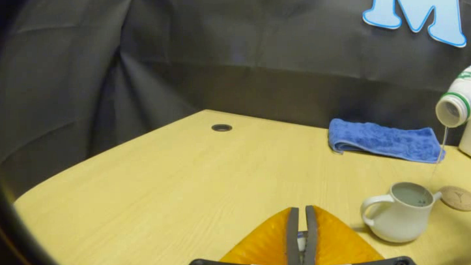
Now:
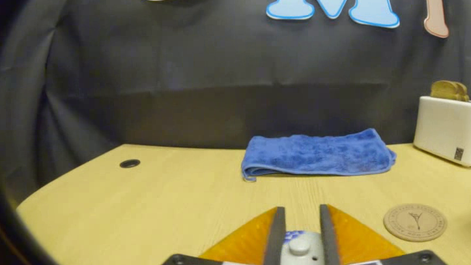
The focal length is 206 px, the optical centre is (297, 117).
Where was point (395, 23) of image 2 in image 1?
[463, 43]
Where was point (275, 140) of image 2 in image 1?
[352, 124]
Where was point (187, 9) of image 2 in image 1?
[289, 0]
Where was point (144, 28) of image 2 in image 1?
[247, 9]
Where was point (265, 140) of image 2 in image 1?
[345, 122]
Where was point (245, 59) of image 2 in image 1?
[341, 54]
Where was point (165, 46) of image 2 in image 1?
[269, 29]
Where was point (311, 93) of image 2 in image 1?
[389, 91]
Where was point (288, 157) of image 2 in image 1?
[368, 139]
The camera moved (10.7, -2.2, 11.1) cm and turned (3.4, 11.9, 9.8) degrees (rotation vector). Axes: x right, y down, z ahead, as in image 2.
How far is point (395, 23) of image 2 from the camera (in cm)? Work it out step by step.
In image 1: (463, 43)
Lens distortion: too large to triangulate
Depth ≈ 52.4 cm
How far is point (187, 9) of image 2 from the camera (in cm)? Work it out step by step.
In image 1: (289, 0)
Lens distortion: too large to triangulate
Depth ≈ 44.1 cm
